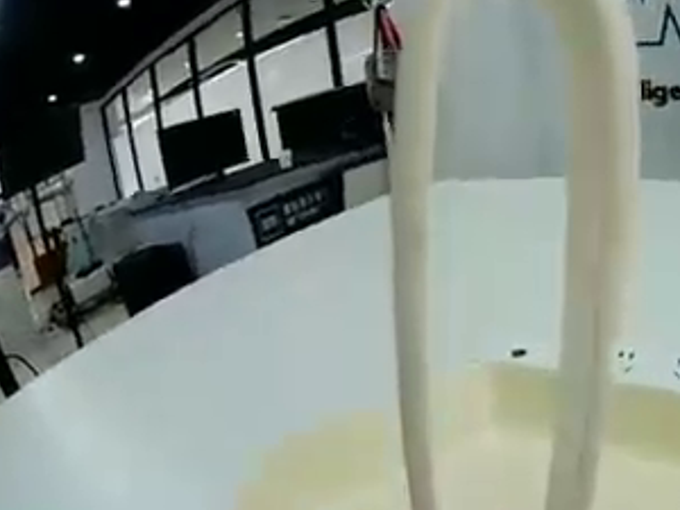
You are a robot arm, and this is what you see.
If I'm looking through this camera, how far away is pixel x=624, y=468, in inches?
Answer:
5.8 in
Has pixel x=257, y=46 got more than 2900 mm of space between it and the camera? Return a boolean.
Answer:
True
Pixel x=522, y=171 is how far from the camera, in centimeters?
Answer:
222.3 cm
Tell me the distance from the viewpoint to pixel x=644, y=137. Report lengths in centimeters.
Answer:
194.9 cm
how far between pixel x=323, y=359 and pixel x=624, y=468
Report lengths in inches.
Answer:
8.5 in
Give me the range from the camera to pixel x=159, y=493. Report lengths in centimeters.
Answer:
22.9 cm
